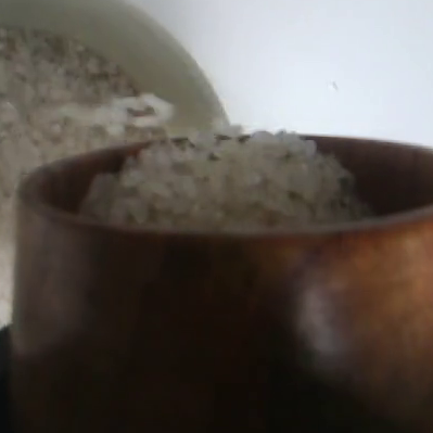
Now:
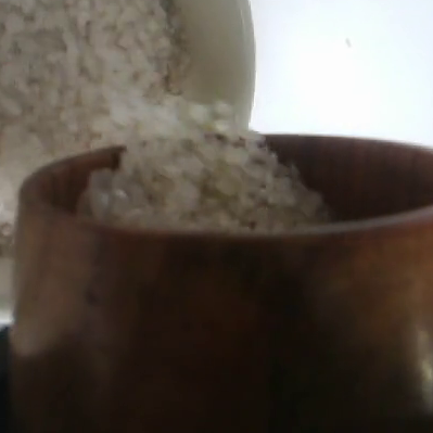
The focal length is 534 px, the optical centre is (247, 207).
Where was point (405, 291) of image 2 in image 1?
moved
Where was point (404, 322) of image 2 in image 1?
moved
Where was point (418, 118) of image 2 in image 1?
[431, 128]
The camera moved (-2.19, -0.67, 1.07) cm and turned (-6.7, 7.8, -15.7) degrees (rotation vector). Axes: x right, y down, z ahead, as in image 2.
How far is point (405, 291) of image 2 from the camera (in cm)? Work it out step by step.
Same point in image 1: it moved, so can't triangulate
Depth by eye ≈ 6.5 cm
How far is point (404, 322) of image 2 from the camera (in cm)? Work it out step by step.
Same point in image 1: it moved, so can't triangulate
Depth by eye ≈ 6.5 cm
